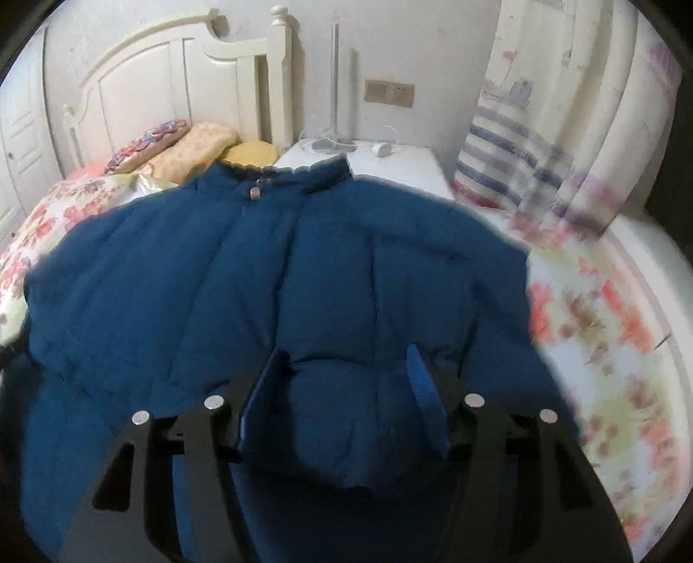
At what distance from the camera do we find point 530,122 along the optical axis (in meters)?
0.46

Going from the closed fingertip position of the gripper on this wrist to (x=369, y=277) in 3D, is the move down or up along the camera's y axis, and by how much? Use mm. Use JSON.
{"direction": "up", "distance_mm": 41}

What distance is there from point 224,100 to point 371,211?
0.97 m

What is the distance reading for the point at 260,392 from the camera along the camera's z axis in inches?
3.45

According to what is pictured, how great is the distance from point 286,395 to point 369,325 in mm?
58

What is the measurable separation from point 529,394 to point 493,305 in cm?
6.8

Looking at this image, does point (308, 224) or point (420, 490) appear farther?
point (308, 224)

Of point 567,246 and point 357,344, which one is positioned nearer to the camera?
point 357,344

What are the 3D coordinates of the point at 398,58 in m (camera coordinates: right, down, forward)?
(0.177, -0.774, 0.660)

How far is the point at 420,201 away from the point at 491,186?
52.1 centimetres

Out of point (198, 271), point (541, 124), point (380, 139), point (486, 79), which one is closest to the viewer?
point (198, 271)

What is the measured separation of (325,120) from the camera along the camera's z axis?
2.835 feet

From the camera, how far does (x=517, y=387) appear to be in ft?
0.39

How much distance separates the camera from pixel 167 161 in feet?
2.07

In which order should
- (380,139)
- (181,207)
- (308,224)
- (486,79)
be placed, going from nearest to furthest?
(308,224) < (181,207) < (486,79) < (380,139)

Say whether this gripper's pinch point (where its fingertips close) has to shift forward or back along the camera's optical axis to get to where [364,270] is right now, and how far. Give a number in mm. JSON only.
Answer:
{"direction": "forward", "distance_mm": 46}

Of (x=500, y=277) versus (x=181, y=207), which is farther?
(x=181, y=207)

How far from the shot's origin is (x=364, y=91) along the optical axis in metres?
0.77

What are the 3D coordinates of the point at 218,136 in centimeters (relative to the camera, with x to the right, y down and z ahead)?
(-46.3, -53.7, 77.9)

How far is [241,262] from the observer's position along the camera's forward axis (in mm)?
176

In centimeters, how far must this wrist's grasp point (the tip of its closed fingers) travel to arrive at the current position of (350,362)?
0.2

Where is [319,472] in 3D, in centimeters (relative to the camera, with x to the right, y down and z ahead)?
(-1.1, 7.5, 8.8)

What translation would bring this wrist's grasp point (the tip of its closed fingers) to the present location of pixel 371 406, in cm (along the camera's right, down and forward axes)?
(1.0, 1.7, -1.8)

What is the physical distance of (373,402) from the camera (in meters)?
0.11

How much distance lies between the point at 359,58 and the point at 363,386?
99.8 centimetres

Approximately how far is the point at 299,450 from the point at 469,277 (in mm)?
155

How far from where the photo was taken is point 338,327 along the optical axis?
0.14 m
